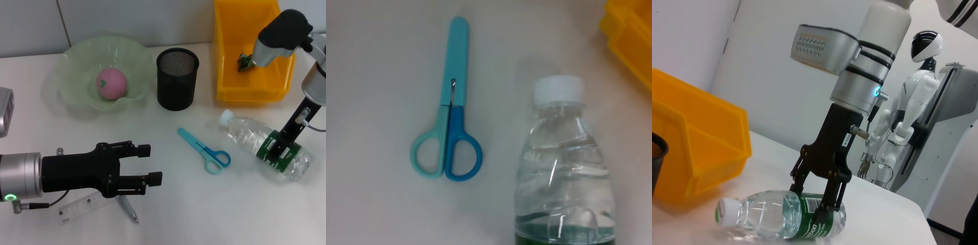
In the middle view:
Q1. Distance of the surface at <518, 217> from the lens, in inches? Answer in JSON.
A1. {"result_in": 7.4}

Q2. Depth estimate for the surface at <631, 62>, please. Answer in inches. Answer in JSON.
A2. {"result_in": 7.8}

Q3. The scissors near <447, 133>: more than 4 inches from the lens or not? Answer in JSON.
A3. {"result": true}

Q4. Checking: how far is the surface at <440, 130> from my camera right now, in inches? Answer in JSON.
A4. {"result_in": 8.9}

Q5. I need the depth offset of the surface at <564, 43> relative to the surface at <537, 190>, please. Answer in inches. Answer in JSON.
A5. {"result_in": 1.8}

